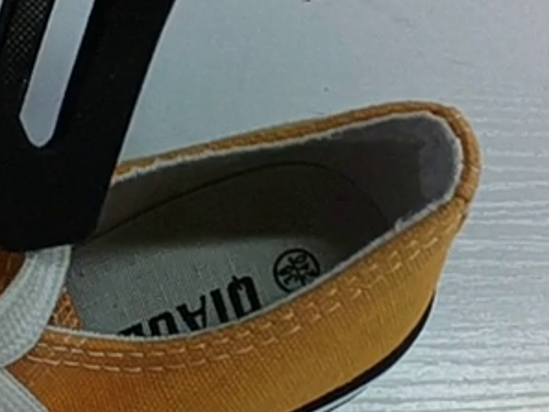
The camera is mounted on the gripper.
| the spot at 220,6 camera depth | 8.3 in |
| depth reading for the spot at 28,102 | 7.6 in |
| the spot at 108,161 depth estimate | 3.6 in |
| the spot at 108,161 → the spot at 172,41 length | 4.8 in |
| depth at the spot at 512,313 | 6.8 in |
